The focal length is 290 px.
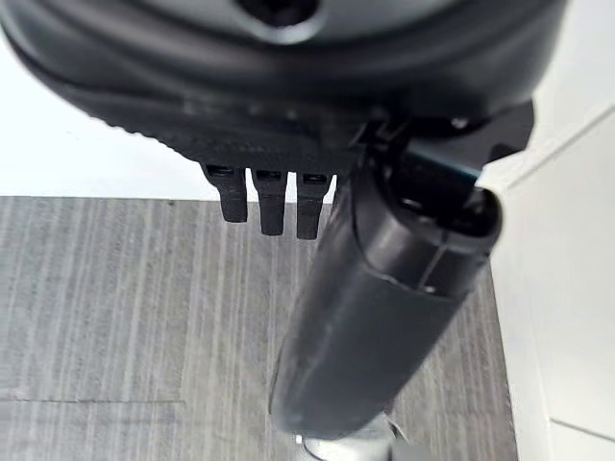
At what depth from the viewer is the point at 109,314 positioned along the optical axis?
597mm

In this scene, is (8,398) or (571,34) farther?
(8,398)

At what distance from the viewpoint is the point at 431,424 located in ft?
1.667

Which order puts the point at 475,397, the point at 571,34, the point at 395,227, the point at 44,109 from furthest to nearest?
the point at 475,397, the point at 44,109, the point at 571,34, the point at 395,227

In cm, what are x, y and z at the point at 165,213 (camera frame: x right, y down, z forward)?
(-34.8, -6.3, 65.4)

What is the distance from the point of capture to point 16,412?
0.532m

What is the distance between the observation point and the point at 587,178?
1.325 ft

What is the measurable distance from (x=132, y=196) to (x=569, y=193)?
2.738ft

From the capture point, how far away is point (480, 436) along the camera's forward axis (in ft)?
1.639

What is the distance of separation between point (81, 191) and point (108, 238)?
0.117 meters

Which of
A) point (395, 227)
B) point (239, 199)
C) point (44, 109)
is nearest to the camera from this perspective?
point (395, 227)

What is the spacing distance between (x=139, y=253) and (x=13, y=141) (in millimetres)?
273

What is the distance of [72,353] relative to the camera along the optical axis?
1.879ft

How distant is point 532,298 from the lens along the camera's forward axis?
0.517m

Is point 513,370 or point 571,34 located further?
point 513,370

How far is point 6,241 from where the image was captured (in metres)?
0.625

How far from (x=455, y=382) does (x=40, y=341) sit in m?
0.805

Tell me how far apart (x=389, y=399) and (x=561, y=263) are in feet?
1.695

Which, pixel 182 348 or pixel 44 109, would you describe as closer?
pixel 44 109

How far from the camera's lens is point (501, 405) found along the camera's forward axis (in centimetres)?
51.4

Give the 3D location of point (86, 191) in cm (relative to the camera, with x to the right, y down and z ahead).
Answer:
(-50.8, -10.8, 63.0)

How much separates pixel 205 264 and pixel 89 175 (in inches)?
10.87

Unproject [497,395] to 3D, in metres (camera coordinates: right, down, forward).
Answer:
(0.316, 0.275, 0.519)
